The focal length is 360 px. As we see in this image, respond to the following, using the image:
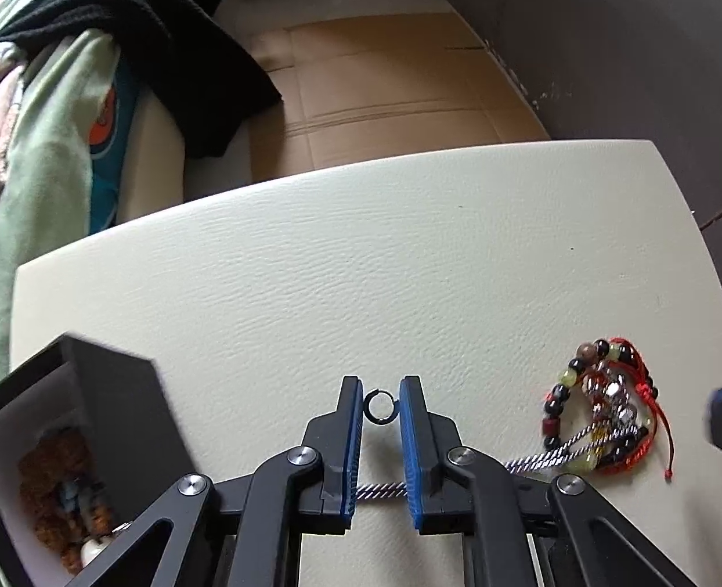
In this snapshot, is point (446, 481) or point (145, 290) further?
point (145, 290)

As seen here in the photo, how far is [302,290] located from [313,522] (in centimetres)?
9.4

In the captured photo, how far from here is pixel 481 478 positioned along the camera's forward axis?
68 millimetres

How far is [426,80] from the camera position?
75.8cm

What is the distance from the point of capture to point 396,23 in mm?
845

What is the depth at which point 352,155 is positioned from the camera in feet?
2.24

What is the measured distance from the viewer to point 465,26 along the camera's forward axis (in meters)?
0.85

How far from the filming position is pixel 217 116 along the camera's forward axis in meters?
0.61

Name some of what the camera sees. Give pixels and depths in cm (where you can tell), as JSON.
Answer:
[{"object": "green blanket", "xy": [28, 170]}, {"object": "white table", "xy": [318, 263], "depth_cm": 14.7}, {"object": "black jewelry box", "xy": [116, 413], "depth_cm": 8.8}, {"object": "dark wall", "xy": [666, 36]}, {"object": "twisted silver rope chain", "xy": [544, 457]}, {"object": "small dark ring", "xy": [379, 406]}]

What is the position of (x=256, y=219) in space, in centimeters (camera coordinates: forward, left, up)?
(15.4, 4.7, 3.3)

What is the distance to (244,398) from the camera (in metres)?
0.13

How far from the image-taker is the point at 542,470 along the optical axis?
0.12 metres

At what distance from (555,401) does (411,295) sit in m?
0.07

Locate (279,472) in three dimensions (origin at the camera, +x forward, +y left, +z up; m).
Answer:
(0.072, 0.019, -0.040)

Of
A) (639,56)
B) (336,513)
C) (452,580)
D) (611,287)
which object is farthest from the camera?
(639,56)

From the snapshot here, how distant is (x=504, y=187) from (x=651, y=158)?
0.415 ft

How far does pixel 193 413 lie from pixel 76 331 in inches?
3.21

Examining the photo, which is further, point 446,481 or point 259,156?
point 259,156
